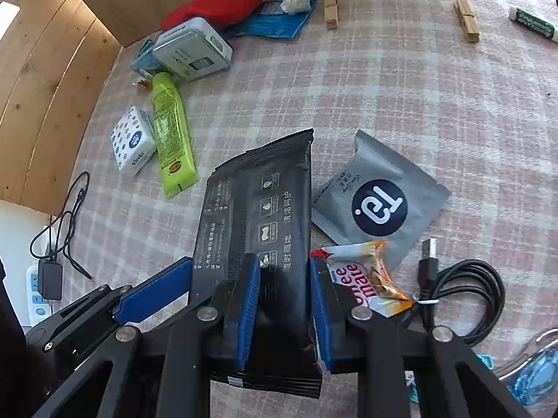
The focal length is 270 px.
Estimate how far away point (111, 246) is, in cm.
28.2
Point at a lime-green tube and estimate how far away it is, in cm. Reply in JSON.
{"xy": [179, 175], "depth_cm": 24.7}
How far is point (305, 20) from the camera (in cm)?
24.1
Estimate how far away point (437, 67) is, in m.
0.175
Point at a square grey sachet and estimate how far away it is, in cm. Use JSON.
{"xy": [380, 195], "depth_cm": 16.9}
